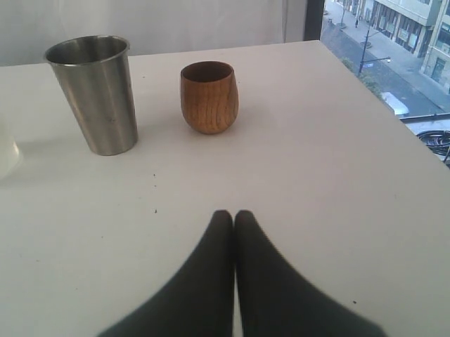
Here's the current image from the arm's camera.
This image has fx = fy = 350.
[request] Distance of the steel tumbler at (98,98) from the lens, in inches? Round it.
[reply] ~15 in
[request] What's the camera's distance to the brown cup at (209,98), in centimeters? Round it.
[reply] ~43 cm
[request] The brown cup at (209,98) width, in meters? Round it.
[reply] ~0.08 m
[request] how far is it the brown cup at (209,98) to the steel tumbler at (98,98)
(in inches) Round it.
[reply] ~5 in
